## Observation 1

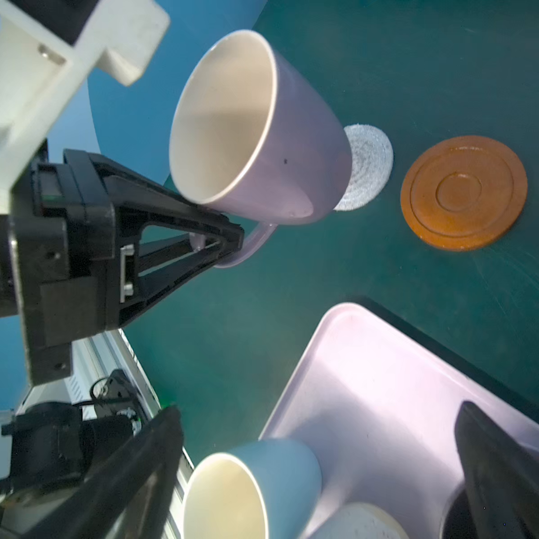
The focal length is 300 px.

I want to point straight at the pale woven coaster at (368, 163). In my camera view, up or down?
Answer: Up
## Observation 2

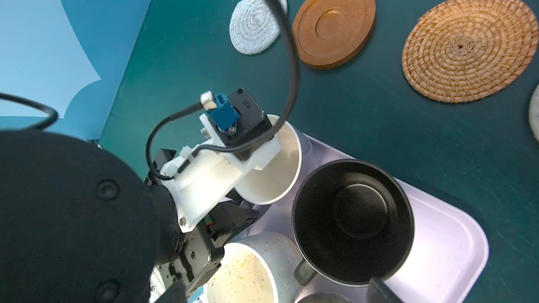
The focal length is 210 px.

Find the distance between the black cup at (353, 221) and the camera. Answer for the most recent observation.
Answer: About 249mm
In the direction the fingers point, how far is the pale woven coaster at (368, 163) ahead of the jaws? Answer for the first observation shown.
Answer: About 295mm
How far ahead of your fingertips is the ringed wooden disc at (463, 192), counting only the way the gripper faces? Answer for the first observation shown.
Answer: About 222mm
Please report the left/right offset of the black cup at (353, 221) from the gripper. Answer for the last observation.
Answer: 98mm right
